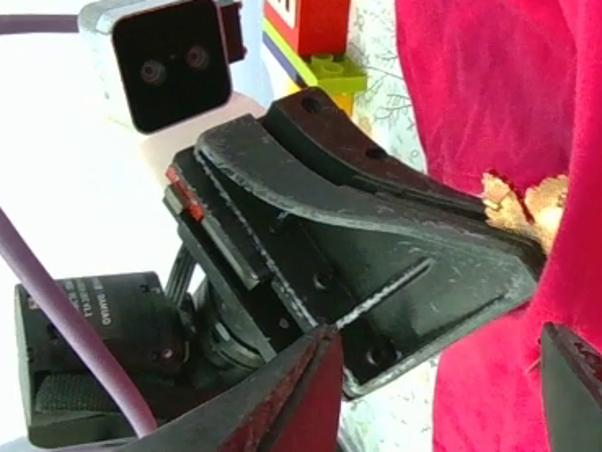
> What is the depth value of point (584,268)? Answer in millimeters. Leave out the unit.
173
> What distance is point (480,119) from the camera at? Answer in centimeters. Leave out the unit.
30.5
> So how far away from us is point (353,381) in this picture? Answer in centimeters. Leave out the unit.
22.4
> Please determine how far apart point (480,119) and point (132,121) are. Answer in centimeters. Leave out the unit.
14.3
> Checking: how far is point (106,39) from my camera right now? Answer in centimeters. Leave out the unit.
25.0
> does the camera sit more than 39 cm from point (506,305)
no
